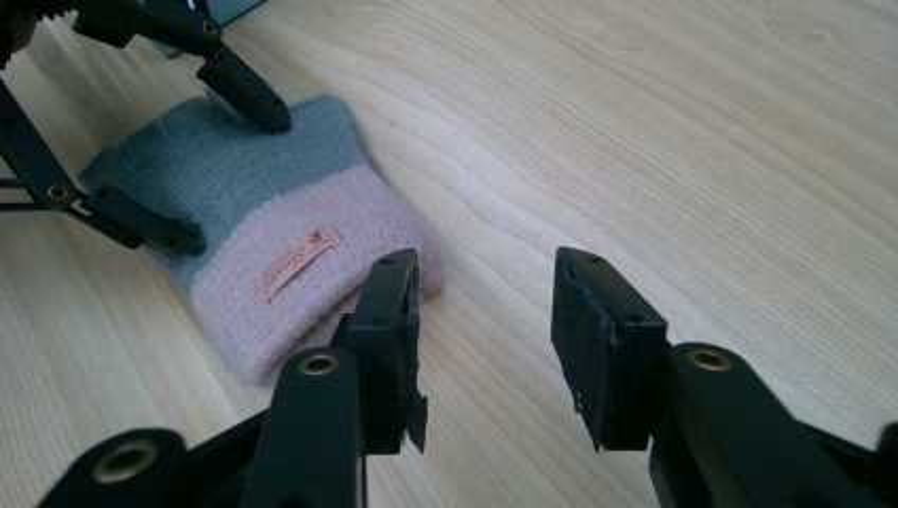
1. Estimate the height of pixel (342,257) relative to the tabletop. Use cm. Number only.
1.8
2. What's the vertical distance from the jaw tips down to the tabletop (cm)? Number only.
6.8
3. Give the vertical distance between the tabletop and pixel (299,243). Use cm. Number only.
1.8
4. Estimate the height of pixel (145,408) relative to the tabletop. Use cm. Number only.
0.0
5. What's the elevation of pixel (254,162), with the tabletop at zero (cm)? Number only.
1.6
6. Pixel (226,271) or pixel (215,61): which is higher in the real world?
pixel (215,61)
